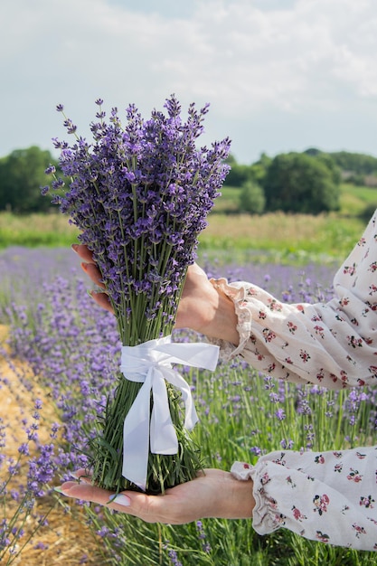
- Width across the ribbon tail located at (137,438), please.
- 2.4 cm
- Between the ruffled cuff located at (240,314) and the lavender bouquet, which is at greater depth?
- The ruffled cuff
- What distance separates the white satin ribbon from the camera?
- 97.5 cm
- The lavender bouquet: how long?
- 37.2 cm
